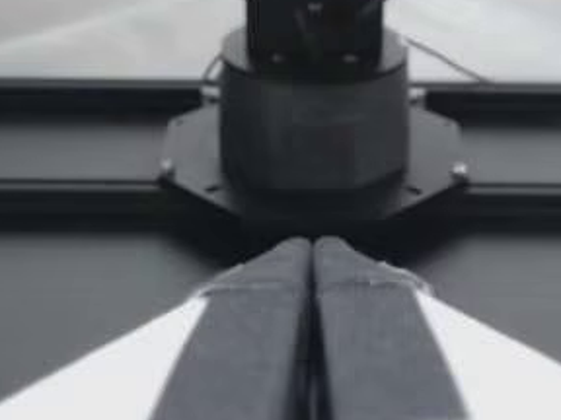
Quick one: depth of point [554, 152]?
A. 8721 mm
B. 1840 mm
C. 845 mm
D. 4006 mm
C.
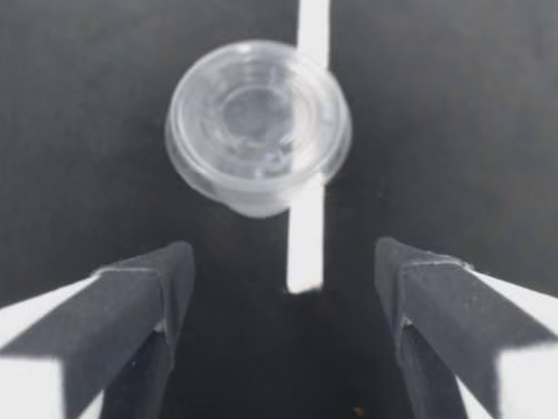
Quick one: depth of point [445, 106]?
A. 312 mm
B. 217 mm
B.
